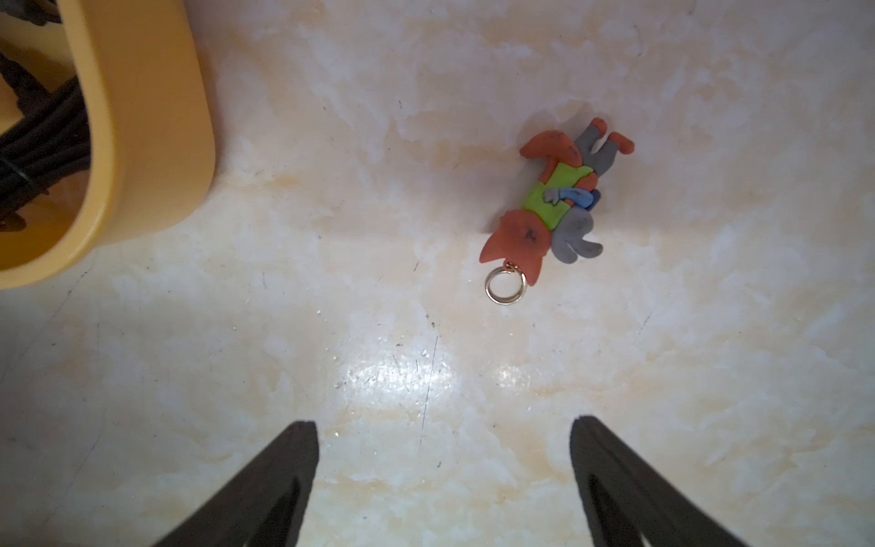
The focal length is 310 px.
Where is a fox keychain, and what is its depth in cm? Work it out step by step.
Pixel: (551, 223)
Edges: (529, 285), (591, 122)
Span in pixels = √((591 - 529)² + (285 - 122)²) = 174 px
Actual span ≈ 7.9 cm
Depth = focal length × actual span / span in pixels = 310 × 7.9 / 174 = 14.1 cm
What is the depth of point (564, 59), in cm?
14.8
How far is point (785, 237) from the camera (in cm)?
17.0
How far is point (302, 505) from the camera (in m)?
0.089
